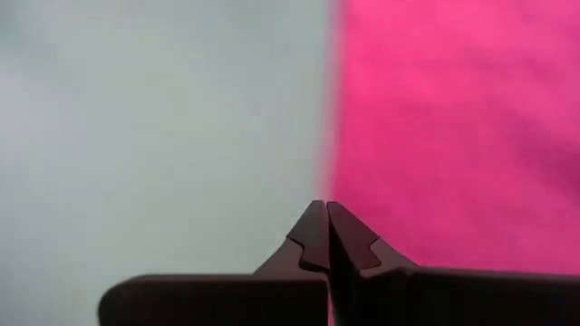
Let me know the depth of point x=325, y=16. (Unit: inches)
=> 9.0 in.
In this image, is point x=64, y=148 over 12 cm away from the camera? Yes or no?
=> Yes.
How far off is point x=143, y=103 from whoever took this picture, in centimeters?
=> 22.2 cm.
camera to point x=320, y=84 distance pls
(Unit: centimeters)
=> 20.2 cm.
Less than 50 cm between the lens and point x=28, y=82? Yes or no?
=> Yes.
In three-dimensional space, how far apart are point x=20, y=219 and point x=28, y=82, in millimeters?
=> 129 mm.
